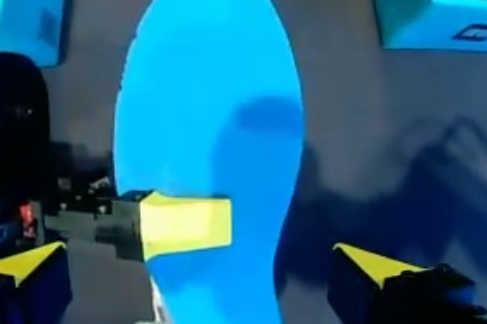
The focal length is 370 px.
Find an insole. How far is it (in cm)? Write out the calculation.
Location: (208, 108)
Edges: (114, 177), (293, 187)
Apparent size = sqrt((293 - 114)^2 + (187 - 177)^2) = 179 px
True size: about 8.2 cm
Depth = focal length * true size / apparent size = 370 * 8.2 / 179 = 16.9 cm
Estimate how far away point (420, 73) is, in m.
0.39
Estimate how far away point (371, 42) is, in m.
0.41
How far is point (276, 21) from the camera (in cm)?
16.4
